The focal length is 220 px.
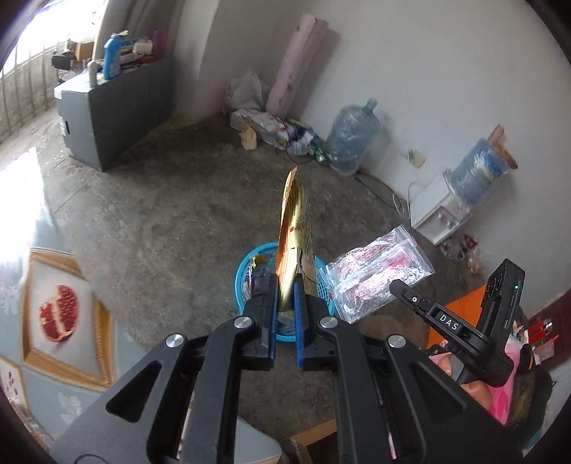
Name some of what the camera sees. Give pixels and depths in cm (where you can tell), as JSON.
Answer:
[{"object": "wrapper", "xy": [294, 243]}, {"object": "table", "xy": [64, 321]}, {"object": "basket", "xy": [246, 271], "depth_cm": 47.4}]

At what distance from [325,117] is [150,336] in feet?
4.87

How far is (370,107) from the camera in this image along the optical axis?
1036 millimetres

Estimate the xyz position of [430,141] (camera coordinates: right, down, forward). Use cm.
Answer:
(89.4, -53.3, 108.4)

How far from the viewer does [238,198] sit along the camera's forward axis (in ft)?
2.88

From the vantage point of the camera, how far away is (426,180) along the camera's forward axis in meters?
1.24

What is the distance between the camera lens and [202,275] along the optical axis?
64.7 centimetres

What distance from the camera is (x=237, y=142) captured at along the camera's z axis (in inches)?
43.44

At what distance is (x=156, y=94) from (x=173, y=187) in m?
0.55

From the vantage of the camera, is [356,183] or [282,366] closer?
[282,366]

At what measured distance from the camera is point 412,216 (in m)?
1.27

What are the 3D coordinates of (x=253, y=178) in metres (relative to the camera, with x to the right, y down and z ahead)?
(-0.156, -0.223, 0.978)

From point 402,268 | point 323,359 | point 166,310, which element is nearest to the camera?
point 323,359

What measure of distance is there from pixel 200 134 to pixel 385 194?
119.0cm

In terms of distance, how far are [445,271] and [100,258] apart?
173.2cm

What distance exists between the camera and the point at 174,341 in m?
0.06

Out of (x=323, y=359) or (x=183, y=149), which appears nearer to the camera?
(x=323, y=359)

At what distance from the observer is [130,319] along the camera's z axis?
47.7cm
